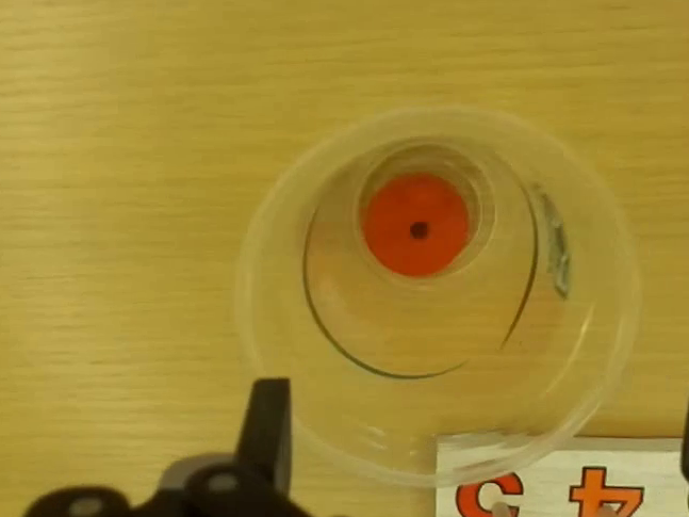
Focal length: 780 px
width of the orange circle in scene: 3.5 centimeters.
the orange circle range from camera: 25.4 centimeters.
